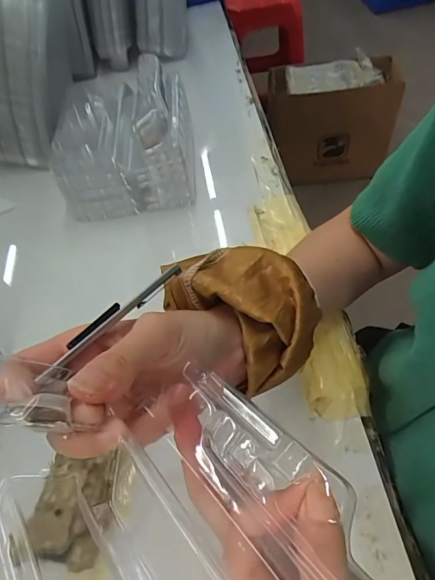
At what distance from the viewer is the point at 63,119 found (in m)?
0.490

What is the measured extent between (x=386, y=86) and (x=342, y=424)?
1348 millimetres

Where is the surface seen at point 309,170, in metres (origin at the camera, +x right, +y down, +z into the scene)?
(0.329, -0.426, 1.483)

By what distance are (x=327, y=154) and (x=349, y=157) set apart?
0.312 feet

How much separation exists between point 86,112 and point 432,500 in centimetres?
52.2

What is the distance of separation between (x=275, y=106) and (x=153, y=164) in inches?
43.26

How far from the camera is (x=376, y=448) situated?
310 millimetres

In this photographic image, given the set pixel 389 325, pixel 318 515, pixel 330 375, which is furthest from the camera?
pixel 389 325

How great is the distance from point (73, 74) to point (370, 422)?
68.1cm

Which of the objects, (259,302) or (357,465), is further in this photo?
(357,465)

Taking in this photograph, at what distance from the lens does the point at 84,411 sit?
0.156 metres

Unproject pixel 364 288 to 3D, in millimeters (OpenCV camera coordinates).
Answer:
(131, -1, 360)

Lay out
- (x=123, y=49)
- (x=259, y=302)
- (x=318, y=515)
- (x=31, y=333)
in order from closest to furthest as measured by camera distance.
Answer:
(x=318, y=515), (x=259, y=302), (x=31, y=333), (x=123, y=49)

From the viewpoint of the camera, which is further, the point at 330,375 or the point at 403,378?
the point at 330,375

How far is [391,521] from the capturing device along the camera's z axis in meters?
0.269

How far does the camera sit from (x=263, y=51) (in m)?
1.749

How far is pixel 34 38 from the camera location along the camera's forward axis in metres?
0.426

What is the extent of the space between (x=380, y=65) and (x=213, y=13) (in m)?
0.758

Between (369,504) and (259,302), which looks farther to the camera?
(369,504)

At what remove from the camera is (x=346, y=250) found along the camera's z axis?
0.336 meters

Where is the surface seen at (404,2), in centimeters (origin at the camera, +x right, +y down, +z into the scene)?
(102.3, -155.9, 231.4)

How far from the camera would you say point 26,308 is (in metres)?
0.601

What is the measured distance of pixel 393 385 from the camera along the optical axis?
285 mm
